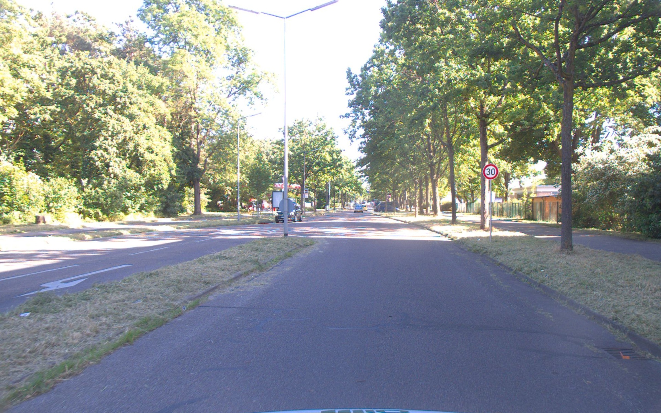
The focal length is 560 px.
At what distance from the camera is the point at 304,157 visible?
77987 mm

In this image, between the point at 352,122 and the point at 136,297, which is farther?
the point at 352,122

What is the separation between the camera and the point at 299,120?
3054 inches

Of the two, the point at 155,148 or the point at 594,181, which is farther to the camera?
the point at 155,148

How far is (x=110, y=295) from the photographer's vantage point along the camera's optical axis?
8.33 metres

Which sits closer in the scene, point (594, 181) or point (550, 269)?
point (550, 269)

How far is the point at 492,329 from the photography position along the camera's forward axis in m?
7.03

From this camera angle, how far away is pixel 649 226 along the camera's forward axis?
70.9 feet

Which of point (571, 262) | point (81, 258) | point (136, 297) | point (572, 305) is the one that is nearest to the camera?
point (136, 297)

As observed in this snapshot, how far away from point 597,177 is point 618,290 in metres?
21.3

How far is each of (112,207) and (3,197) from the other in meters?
7.71

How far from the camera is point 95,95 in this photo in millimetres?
40858

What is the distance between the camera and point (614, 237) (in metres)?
21.5

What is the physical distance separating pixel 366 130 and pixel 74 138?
83.5 feet

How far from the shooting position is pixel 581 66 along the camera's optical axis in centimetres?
1579

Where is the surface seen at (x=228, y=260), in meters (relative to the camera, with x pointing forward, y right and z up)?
(13.78, -2.67, -1.34)

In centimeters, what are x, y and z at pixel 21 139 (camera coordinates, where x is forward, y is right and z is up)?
(4192, -2375, 457)

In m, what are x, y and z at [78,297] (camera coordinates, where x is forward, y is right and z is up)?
(8.26, -3.83, -1.33)

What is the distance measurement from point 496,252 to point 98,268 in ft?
35.7

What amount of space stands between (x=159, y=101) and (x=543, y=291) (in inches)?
1777

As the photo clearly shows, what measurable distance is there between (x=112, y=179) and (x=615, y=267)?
39.5 meters

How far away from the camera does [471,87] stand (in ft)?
80.2

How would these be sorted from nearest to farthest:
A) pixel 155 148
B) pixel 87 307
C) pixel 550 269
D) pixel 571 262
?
pixel 87 307, pixel 550 269, pixel 571 262, pixel 155 148
